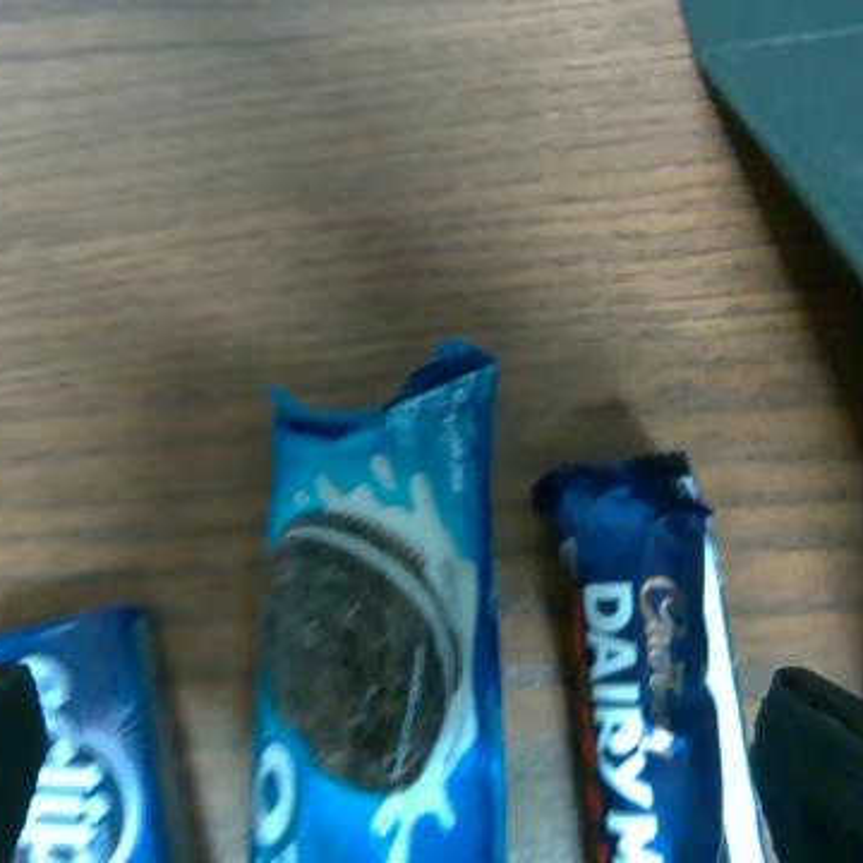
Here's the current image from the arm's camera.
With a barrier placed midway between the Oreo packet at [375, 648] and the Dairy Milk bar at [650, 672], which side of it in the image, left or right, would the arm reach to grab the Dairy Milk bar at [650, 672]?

right

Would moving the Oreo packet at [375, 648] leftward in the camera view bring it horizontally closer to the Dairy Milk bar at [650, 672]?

no

